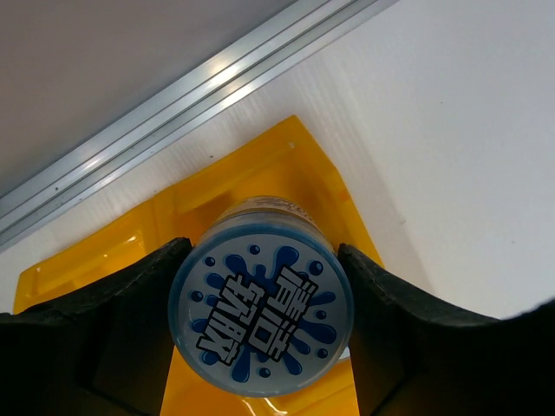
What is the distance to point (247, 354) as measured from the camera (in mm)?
112

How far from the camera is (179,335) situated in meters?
0.111

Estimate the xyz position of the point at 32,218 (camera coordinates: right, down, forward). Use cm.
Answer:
(-20.8, 0.7, 28.6)

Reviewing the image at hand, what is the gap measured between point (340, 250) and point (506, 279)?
0.257 meters

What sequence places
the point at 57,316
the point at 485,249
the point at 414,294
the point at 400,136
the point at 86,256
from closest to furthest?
1. the point at 57,316
2. the point at 414,294
3. the point at 86,256
4. the point at 400,136
5. the point at 485,249

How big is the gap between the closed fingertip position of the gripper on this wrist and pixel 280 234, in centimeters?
4.6

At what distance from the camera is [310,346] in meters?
0.112

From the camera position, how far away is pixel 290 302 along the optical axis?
0.109 meters

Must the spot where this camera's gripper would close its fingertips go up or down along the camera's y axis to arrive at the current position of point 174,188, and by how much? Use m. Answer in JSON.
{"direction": "up", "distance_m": 0.033}

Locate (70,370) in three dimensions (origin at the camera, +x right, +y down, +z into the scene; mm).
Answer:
(-39, 30, 64)

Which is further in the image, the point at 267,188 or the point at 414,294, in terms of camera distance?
the point at 267,188

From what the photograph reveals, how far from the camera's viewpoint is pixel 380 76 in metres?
0.266

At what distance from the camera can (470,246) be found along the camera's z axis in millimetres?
301

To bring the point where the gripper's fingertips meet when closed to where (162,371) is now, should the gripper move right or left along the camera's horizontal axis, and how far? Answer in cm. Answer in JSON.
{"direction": "left", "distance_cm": 3.2}

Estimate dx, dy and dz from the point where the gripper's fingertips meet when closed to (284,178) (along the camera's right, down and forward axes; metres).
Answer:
(0.011, -0.040, 0.091)

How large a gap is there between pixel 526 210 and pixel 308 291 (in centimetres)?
28.1

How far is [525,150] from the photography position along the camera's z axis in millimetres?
283

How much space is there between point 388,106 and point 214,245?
0.719 ft

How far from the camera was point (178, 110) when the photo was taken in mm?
268

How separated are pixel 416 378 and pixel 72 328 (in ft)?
0.216

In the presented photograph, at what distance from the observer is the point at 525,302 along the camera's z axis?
0.315 meters

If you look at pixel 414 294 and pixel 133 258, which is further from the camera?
pixel 133 258

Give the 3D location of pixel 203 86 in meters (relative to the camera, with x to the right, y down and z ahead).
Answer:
(-0.058, -0.097, 0.264)

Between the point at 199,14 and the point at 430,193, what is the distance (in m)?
0.224

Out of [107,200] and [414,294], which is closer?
[414,294]

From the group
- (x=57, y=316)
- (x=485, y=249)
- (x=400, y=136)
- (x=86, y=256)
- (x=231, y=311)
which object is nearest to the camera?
(x=57, y=316)

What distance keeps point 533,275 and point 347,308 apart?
0.961ft
